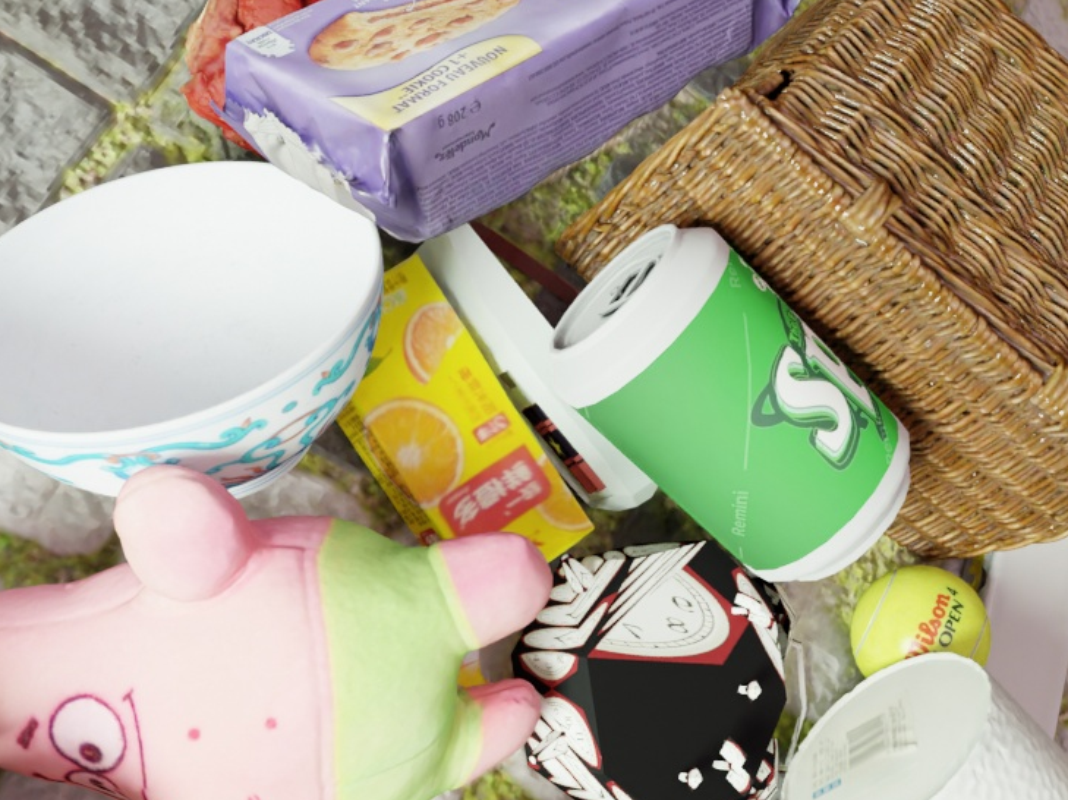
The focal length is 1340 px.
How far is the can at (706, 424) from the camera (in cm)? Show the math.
Edges: (597, 274), (872, 547)
Actual size ≈ 15.5 cm
Size in the image = √((872 - 597)² + (547 - 274)²) = 387 px
Depth = focal length × actual size / size in the image = 1340 × 15.5 / 387 = 53.7 cm
